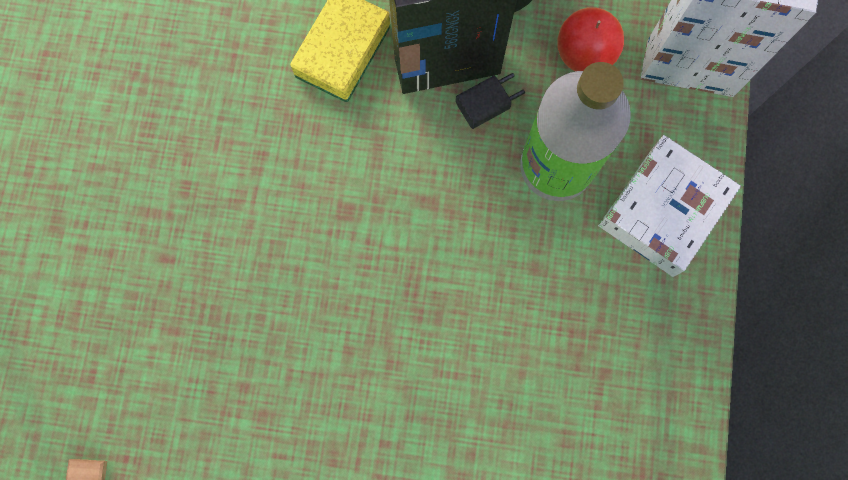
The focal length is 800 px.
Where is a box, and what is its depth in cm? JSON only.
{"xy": [669, 206], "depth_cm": 69.7}
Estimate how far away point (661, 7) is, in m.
0.773
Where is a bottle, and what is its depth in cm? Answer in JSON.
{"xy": [575, 131], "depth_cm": 58.7}
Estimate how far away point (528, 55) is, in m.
0.763
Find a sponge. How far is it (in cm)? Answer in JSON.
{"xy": [341, 46], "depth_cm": 73.5}
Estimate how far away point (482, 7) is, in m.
0.620
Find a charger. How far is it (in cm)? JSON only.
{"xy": [485, 100], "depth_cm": 73.2}
